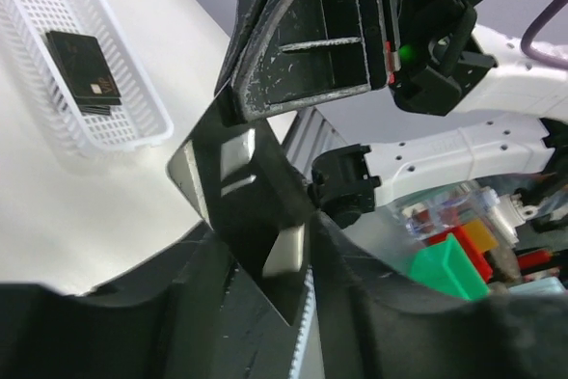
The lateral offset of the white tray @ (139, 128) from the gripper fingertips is 5.9 inches to the left.
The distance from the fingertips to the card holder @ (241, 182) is 1.1 inches.
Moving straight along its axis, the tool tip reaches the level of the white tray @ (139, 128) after 9.3 inches.
